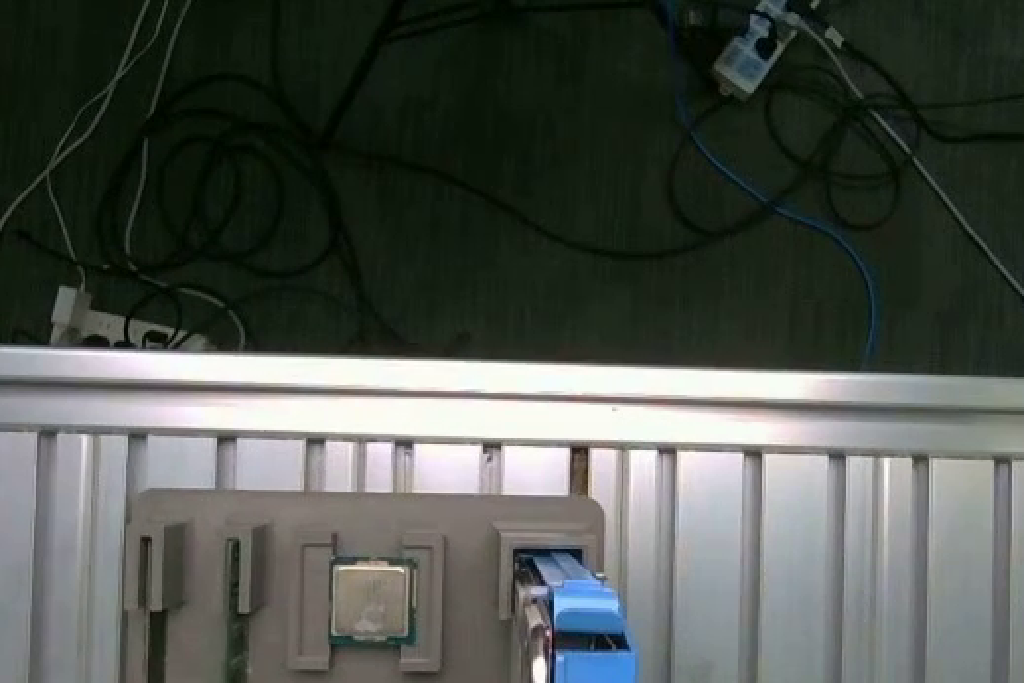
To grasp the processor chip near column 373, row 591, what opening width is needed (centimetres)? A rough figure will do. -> Approximately 4 centimetres
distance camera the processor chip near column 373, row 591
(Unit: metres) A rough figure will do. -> Approximately 0.33 metres
